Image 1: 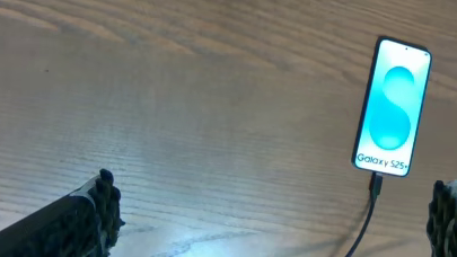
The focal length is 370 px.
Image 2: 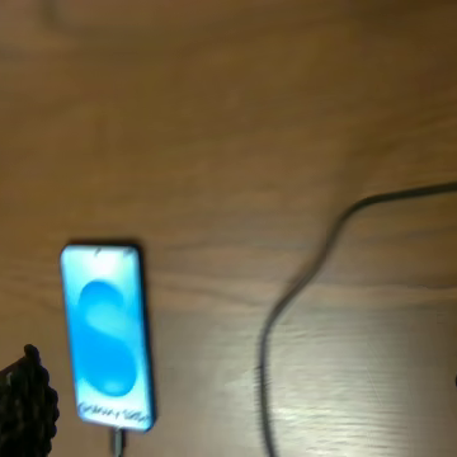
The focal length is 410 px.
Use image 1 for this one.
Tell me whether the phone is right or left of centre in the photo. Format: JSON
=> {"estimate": "right"}
